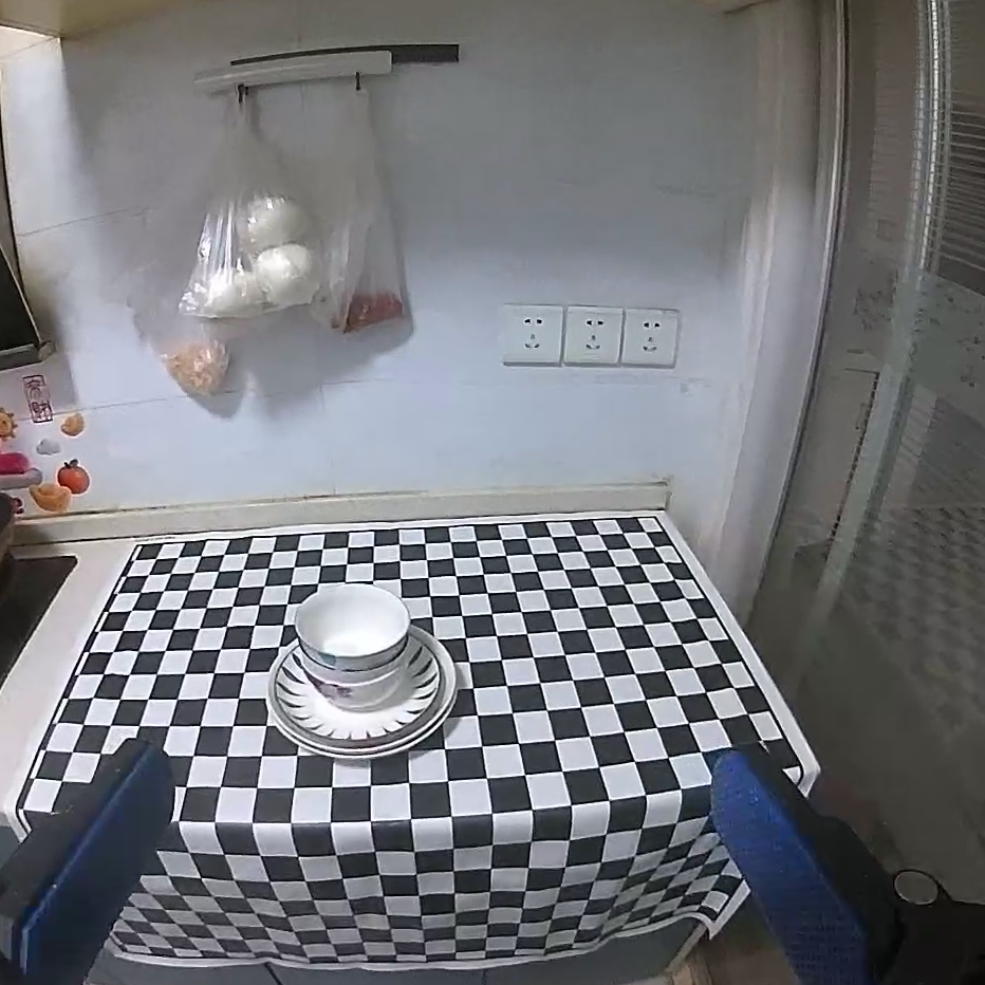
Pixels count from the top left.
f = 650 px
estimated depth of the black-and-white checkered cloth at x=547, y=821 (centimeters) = 60.2
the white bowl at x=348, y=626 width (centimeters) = 10.9
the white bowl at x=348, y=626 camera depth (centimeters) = 64.8
